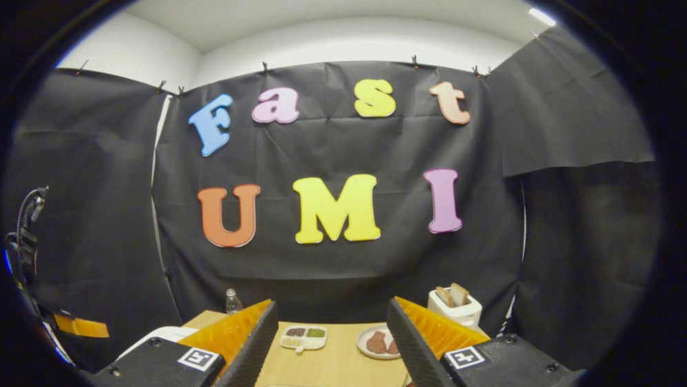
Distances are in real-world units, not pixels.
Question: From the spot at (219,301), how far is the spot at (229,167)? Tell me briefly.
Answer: That's roughly 729 millimeters.

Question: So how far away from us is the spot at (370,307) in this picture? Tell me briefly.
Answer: I'd say 840 millimeters.

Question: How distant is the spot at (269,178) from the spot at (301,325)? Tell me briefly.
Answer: About 696 millimeters apart.

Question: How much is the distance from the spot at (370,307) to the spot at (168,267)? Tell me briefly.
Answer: My estimate is 1008 millimeters.

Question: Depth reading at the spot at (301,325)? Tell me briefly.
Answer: Around 685 millimeters.

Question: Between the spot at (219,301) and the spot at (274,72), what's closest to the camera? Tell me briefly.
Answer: The spot at (219,301) is closest.

